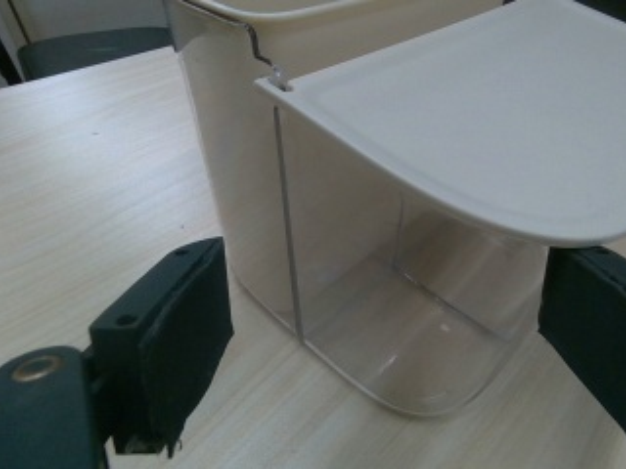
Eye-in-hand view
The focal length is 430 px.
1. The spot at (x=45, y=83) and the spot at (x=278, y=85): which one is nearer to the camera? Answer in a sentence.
That would be the spot at (x=278, y=85).
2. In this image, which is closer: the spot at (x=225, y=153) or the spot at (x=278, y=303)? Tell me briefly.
The spot at (x=225, y=153).
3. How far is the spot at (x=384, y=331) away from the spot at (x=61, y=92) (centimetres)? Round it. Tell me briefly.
36cm
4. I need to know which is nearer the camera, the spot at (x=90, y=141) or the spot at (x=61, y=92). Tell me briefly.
The spot at (x=90, y=141), by the look of it.
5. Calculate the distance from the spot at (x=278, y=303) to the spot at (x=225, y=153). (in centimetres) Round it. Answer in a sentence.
I get 8cm.
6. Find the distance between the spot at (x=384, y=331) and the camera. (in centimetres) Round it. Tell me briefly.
20cm or so.
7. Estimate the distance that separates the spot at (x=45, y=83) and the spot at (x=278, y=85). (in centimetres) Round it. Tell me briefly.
Roughly 39cm.
